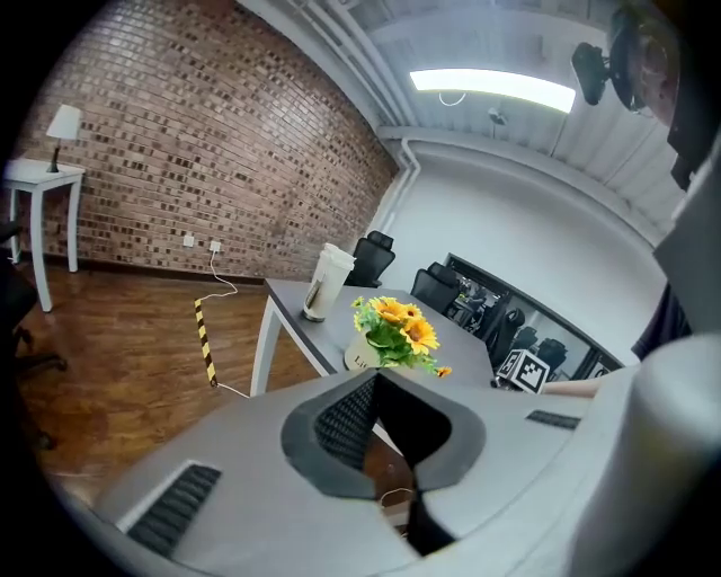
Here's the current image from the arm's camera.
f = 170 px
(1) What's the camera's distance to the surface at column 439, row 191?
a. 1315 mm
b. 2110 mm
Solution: b. 2110 mm
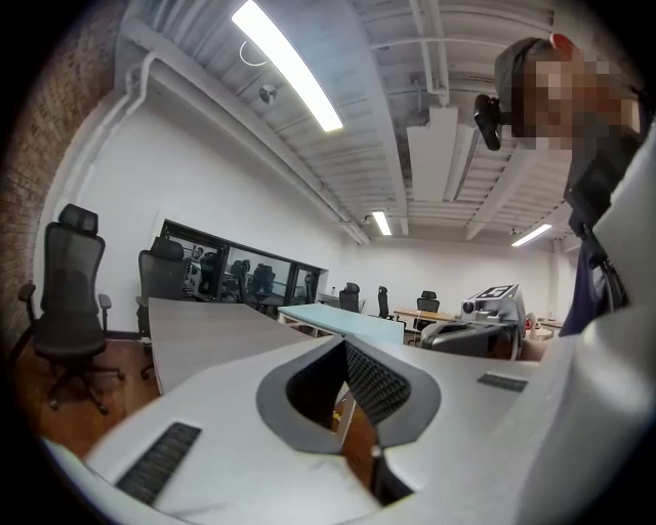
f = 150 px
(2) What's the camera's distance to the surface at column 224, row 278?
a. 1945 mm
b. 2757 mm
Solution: a. 1945 mm
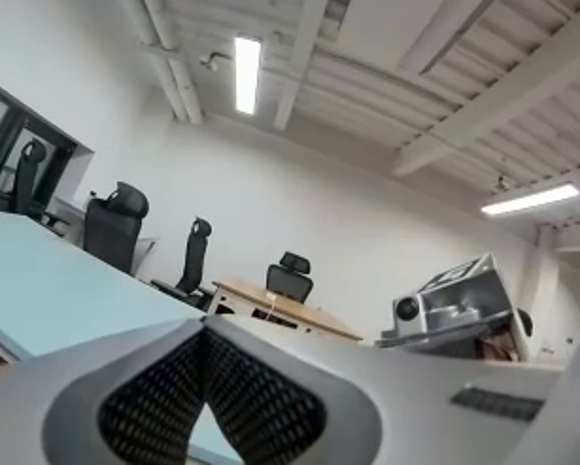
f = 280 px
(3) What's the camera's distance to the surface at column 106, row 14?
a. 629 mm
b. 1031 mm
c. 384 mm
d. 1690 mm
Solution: d. 1690 mm
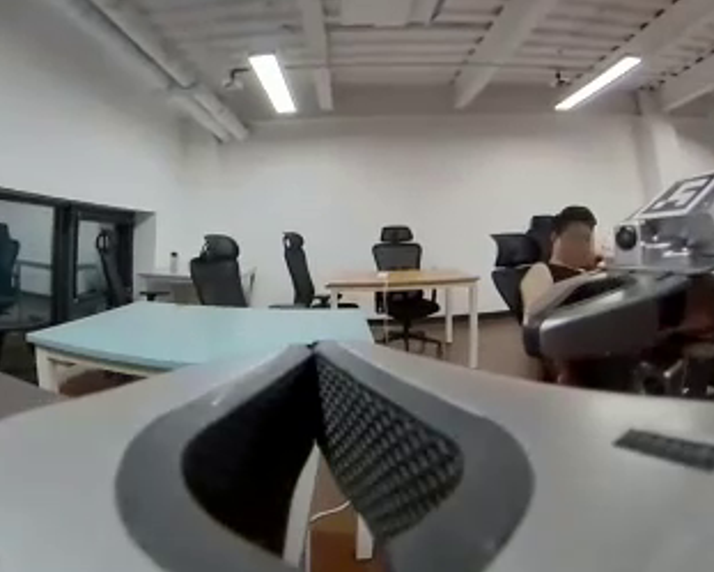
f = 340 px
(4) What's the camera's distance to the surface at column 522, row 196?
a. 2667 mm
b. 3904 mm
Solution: b. 3904 mm
